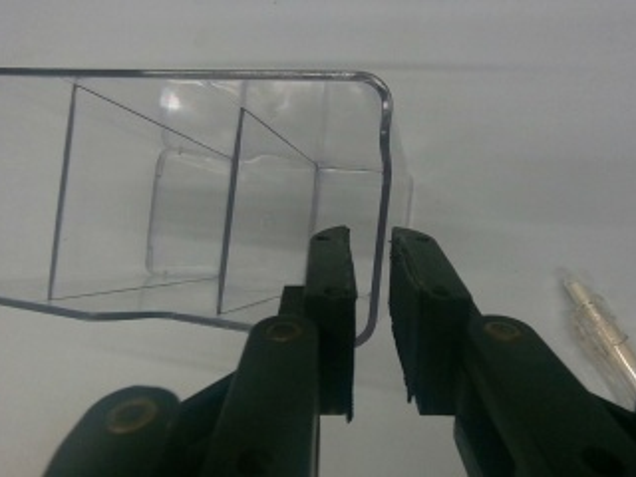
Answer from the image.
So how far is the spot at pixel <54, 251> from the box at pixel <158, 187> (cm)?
7.1
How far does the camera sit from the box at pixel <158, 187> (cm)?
22.1
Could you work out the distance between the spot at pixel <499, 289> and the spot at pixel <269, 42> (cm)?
15.5
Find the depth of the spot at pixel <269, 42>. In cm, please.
20.8
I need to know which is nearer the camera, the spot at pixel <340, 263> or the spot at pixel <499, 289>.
spot at pixel <340, 263>
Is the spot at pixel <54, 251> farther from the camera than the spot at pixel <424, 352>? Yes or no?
Yes.
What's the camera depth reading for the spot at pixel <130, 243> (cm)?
22.4
